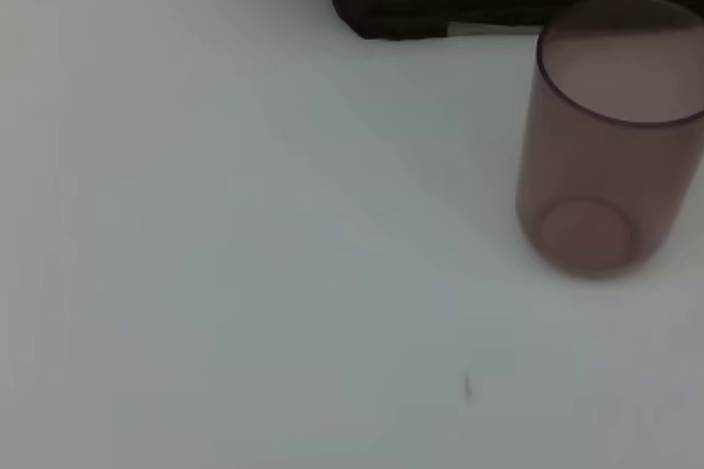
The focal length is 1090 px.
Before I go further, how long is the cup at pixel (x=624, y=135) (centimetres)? Around 11.1 cm long.
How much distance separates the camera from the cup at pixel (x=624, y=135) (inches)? Somewhere near 14.8 in.
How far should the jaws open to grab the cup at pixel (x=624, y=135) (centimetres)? Looks like 6.6 cm.
